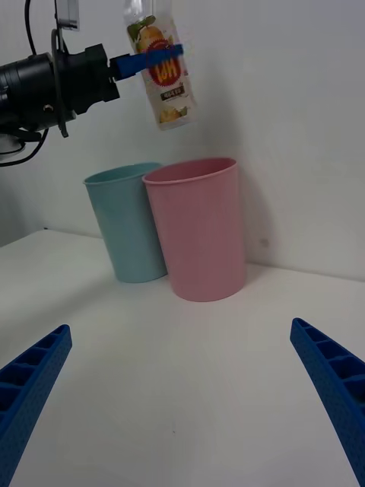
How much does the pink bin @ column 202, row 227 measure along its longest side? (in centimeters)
26.5 centimeters

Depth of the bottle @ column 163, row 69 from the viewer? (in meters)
0.372 meters

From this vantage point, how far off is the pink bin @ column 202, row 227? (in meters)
0.464 meters

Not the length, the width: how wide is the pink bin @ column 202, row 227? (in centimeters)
14.4 centimeters

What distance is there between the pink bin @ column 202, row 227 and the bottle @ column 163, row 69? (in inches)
8.7 inches

